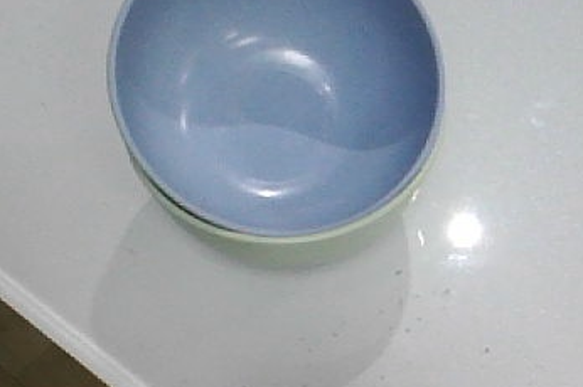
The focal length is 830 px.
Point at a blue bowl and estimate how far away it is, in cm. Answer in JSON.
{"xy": [275, 64], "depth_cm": 39.0}
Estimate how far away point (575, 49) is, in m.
0.435
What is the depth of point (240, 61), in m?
0.384
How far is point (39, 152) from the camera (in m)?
0.408
